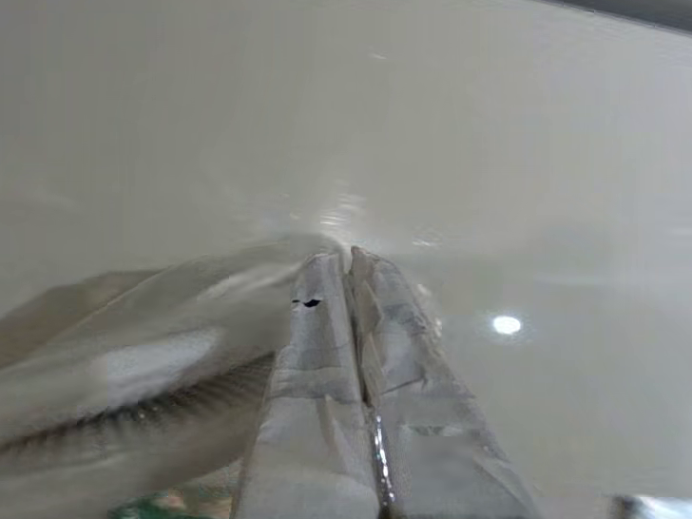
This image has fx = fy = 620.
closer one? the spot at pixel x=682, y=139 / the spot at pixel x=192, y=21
That would be the spot at pixel x=192, y=21.
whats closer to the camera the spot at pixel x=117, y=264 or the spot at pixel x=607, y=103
It's the spot at pixel x=117, y=264.
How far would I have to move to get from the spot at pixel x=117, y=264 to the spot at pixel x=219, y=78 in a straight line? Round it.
The distance is about 0.13m.
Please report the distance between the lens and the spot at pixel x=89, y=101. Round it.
0.36m, roughly.
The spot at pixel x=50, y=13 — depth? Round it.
That's 0.36m.
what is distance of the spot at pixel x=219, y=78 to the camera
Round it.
Roughly 0.39m from the viewpoint.
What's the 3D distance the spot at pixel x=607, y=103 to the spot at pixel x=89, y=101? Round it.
About 0.37m, straight-line.
